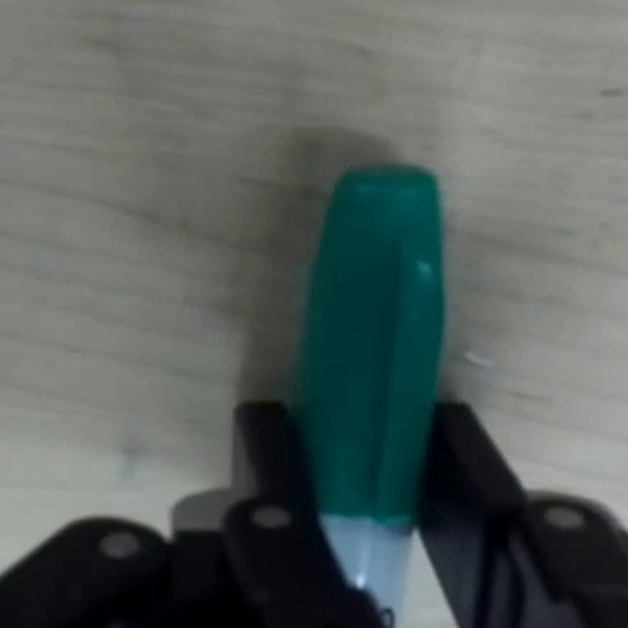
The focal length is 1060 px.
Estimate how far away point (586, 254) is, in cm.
16.1
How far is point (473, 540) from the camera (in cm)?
14.0
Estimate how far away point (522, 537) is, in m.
0.125
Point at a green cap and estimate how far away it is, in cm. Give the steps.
Location: (376, 323)
Endpoints: (349, 516), (395, 166)
Size in pixels = sqrt((395 - 349)^2 + (516 - 166)^2) = 353 px
Real size: about 5.1 cm
Distance = focal length * real size / size in pixels = 1060 * 5.1 / 353 = 15.3 cm
